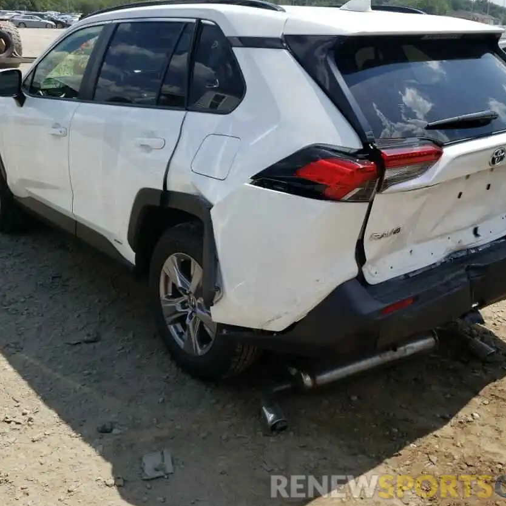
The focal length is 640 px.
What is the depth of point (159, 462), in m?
2.836
